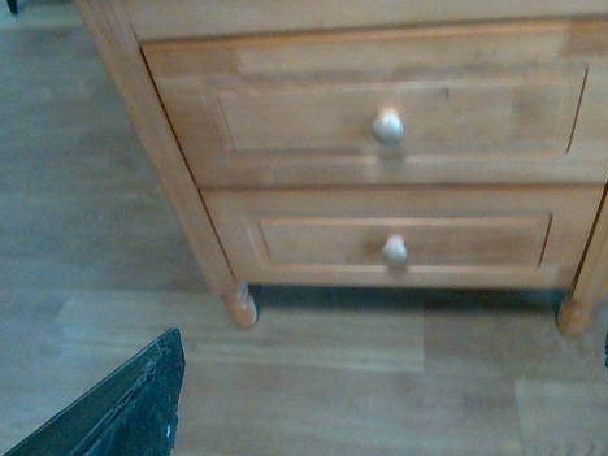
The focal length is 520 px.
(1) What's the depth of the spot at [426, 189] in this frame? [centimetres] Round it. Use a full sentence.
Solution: By my estimate, the spot at [426, 189] is 46 cm from the camera.
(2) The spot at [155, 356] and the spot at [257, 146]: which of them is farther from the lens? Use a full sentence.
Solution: Comparing the spot at [257, 146] and the spot at [155, 356], the more distant object is the spot at [257, 146].
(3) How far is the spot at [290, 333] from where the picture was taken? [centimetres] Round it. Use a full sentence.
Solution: By my estimate, the spot at [290, 333] is 68 cm from the camera.
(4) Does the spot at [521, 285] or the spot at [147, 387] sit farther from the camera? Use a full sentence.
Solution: Checking the spot at [521, 285] against the spot at [147, 387], the farther from the camera turns out to be the spot at [521, 285].
